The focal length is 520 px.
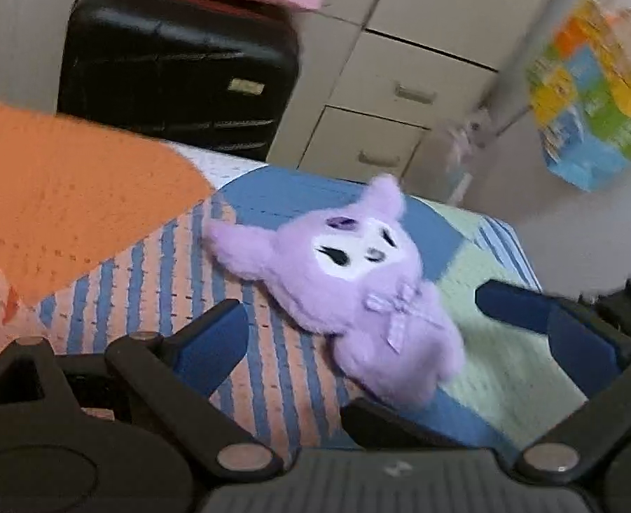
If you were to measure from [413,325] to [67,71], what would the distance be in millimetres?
658

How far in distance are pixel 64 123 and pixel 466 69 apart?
3.160 feet

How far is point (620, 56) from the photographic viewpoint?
0.621 metres

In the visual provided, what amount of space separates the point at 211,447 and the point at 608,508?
53 millimetres

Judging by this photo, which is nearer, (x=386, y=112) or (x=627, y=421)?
(x=627, y=421)

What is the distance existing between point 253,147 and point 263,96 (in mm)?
90

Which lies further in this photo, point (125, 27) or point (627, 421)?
point (125, 27)

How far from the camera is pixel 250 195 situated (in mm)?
280

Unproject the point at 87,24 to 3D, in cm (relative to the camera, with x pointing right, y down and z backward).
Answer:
(-32.4, -30.0, -61.8)

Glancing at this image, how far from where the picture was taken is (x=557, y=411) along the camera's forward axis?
0.255m

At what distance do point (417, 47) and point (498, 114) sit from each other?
25.2cm

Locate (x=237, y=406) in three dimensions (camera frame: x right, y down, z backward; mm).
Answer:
(-31, 59, -198)

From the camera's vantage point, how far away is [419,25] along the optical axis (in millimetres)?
934

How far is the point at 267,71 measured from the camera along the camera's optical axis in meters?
0.711

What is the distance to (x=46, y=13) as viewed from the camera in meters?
0.776

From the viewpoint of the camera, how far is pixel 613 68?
24.82 inches

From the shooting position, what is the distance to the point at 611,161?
2.258 ft

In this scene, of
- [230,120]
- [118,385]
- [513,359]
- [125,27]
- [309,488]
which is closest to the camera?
[309,488]

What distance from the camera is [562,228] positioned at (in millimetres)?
848

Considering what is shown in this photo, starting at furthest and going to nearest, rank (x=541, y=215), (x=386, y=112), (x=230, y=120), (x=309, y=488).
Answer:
(x=386, y=112) > (x=541, y=215) > (x=230, y=120) > (x=309, y=488)

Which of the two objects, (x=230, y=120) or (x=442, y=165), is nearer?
(x=230, y=120)

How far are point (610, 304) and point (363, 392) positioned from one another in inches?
4.34

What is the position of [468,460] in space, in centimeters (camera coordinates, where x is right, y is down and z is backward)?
(1.9, 2.7, -6.3)
